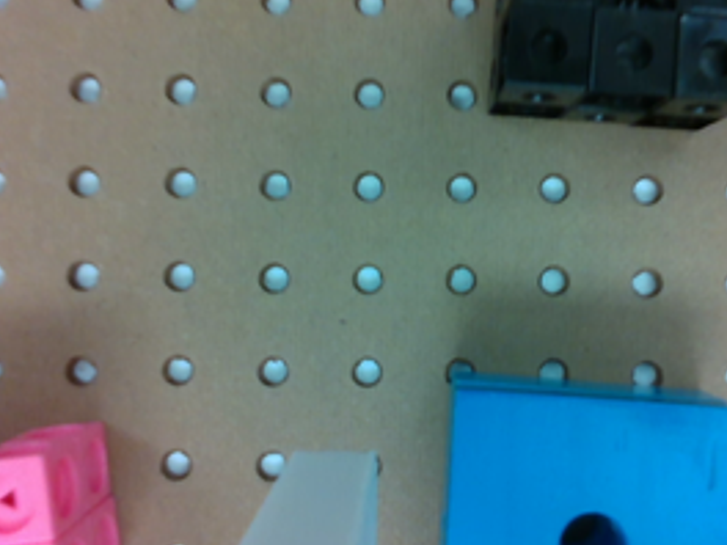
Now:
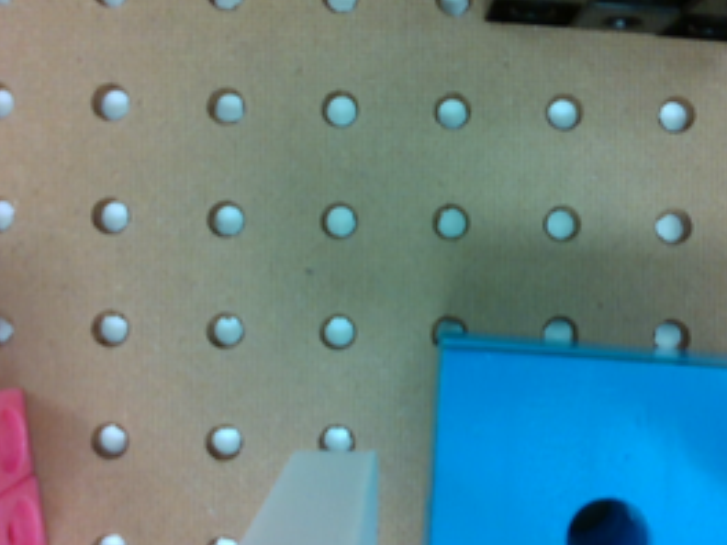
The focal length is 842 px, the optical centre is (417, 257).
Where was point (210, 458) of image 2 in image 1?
[260, 479]
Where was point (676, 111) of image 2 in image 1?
[647, 187]
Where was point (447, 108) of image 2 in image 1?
[457, 185]
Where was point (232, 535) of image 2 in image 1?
out of view
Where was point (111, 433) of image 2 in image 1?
[177, 458]
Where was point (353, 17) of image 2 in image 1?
[380, 112]
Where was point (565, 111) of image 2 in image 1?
[555, 187]
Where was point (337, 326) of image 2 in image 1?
[366, 367]
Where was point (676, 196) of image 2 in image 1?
[648, 258]
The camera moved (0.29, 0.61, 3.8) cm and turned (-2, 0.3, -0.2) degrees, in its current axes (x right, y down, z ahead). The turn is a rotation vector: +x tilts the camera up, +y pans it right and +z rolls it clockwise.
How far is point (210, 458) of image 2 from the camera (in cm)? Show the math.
Same point in image 1: (260, 479)
Lens distortion: small
With the camera's turn undone = (260, 479) rotated by (2, -0.3, 0.2) degrees = (256, 447)
Shift in x = 256 − 210 = 46 px
Pixels from centre = 256 − 417 = -161 px
Depth = (focal length × move right − pixels from centre × move ahead) / shift = (842 × 0.29 − (-161) × 3.8) / 46 = (244.18 − (-611.8)) / 46 = 855.98 / 46 = 18.6 cm
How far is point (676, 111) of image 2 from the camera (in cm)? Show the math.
Same point in image 1: (647, 187)
Lens distortion: small
With the camera's turn undone = (647, 187) rotated by (2, -0.3, 0.2) degrees = (643, 158)
Shift in y = 158 − 111 = 47 px
Pixels from centre = 158 − 257 = -99 px
Depth = (focal length × move down − pixels from centre × move ahead) / shift = (842 × 0.61 − (-99) × 3.8) / 47 = (513.62 − (-376.2)) / 47 = 889.82 / 47 = 18.9 cm
